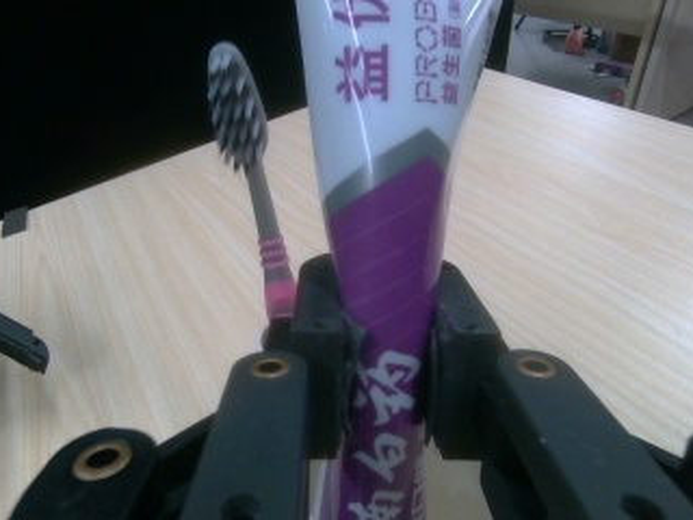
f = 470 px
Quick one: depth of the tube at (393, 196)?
It's roughly 7.3 cm from the lens.
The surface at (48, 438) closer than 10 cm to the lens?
no
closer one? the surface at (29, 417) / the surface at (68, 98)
The surface at (29, 417) is the nearer one.
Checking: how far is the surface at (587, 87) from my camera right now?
205.7 cm or so.
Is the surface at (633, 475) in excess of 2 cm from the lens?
yes
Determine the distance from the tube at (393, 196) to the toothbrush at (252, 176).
About 6.8 cm, straight-line.
